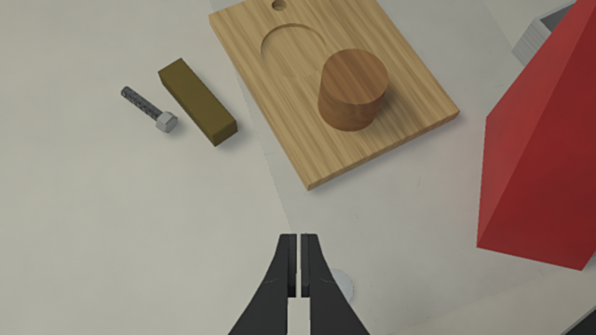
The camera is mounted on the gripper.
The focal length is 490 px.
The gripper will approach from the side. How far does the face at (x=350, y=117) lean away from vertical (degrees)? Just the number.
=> 0
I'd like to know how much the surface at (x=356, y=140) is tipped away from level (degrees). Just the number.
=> 0
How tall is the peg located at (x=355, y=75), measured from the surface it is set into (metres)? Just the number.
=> 0.034
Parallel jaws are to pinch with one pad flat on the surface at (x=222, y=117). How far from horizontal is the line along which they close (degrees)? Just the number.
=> 90
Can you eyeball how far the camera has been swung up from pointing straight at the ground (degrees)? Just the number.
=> 24
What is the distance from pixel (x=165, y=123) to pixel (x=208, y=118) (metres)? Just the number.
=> 0.028
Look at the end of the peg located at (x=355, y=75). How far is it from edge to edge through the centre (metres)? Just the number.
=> 0.041
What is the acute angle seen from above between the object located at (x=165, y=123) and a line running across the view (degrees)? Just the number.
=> 37
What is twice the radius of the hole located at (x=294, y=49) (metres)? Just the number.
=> 0.047
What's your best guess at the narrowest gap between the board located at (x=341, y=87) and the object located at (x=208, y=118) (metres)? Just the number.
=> 0.021
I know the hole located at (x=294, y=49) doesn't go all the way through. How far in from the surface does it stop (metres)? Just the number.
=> 0.004
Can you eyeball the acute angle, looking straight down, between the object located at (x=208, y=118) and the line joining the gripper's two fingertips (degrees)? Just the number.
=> 51
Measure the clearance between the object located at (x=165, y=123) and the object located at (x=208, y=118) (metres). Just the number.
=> 0.007
